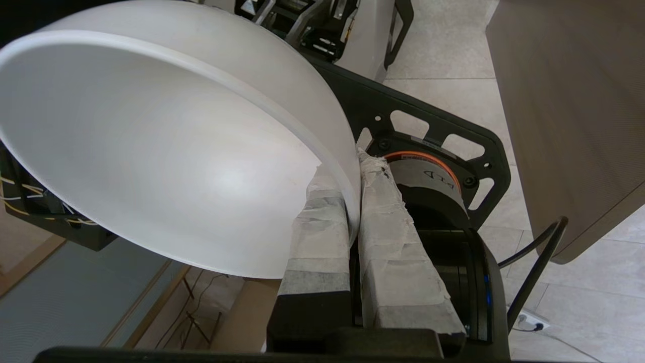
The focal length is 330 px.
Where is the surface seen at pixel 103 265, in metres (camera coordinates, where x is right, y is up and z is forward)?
(-1.144, -0.421, 1.664)

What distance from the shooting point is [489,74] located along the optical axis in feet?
3.480

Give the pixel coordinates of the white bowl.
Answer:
(151, 151)

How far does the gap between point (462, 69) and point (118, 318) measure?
6.040 ft

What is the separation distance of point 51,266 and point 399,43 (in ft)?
6.155

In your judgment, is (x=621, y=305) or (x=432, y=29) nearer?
(x=432, y=29)

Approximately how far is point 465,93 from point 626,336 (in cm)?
162.7

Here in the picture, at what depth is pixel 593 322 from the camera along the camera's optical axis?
1659 mm

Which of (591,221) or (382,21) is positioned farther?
(382,21)

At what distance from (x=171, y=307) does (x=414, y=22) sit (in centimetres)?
194.7

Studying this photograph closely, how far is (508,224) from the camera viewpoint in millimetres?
1397

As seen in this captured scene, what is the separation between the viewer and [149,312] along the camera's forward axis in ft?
5.297

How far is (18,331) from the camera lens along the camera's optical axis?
1.402m

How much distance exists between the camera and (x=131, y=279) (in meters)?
1.672

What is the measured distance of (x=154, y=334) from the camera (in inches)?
68.90

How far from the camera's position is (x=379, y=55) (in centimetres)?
83.9

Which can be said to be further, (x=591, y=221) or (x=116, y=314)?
(x=116, y=314)

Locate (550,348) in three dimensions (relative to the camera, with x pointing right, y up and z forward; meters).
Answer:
(1.296, -0.944, 1.846)

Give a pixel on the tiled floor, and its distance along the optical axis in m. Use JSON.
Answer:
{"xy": [443, 50], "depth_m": 1.051}
